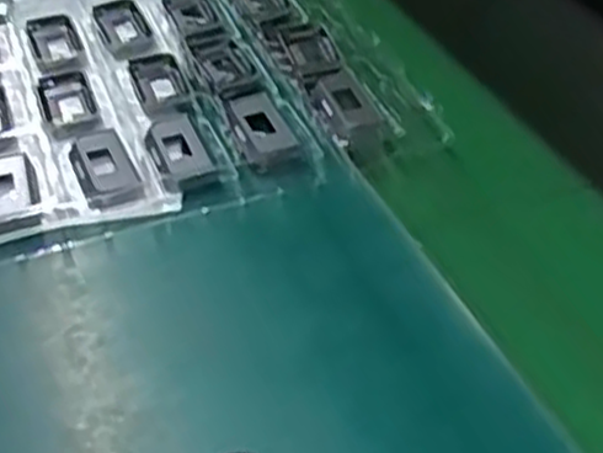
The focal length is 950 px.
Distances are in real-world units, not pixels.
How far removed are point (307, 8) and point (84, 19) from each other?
0.17 m

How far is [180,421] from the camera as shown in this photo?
45.7cm

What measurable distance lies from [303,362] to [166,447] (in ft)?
0.26

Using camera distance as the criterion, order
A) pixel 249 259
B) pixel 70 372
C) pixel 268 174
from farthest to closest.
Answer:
pixel 268 174
pixel 249 259
pixel 70 372

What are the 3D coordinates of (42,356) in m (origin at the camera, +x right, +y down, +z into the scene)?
(-0.136, 0.068, 0.498)

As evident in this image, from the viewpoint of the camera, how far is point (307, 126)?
631 mm

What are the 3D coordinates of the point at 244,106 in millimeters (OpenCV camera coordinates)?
(-39, -81, 648)

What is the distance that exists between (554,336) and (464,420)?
0.650 ft

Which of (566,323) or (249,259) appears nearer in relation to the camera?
(249,259)

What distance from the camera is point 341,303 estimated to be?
1.689 feet

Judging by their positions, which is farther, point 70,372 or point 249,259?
point 249,259

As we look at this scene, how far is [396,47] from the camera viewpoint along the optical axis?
691mm

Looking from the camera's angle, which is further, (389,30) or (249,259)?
(389,30)

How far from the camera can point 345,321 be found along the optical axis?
0.50 m

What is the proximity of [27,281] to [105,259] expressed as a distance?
1.80 inches

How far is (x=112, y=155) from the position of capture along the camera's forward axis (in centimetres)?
61.3

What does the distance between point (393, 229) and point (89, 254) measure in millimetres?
179

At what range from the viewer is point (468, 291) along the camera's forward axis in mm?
631

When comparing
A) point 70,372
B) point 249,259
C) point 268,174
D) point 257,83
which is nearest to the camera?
point 70,372

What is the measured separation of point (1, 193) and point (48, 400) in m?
0.17

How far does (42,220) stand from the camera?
1.858ft

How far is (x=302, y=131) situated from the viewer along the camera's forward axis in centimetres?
62.6

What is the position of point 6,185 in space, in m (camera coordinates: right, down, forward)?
(-0.184, -0.026, 0.599)
